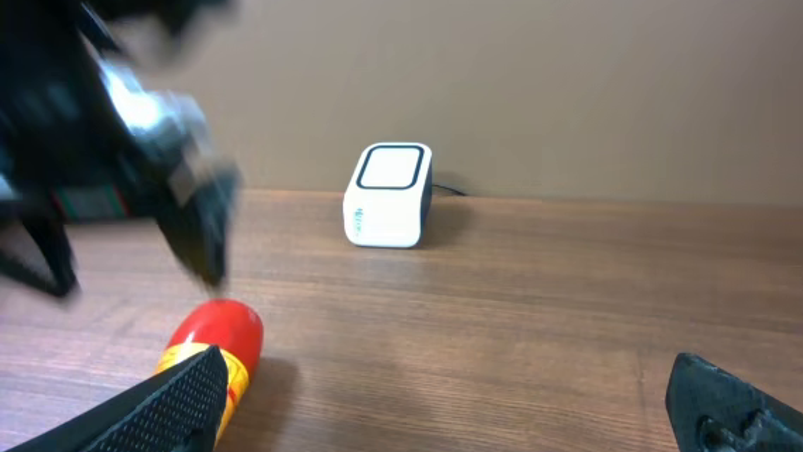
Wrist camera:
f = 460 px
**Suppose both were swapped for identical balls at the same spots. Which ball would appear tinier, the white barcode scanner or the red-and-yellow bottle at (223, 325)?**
the white barcode scanner

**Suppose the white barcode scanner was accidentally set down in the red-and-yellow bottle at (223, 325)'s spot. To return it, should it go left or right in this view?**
right

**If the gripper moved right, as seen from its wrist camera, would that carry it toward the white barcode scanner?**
no

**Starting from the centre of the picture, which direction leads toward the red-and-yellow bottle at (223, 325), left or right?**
left

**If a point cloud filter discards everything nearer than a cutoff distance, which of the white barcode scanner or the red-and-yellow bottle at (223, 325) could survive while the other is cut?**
the white barcode scanner

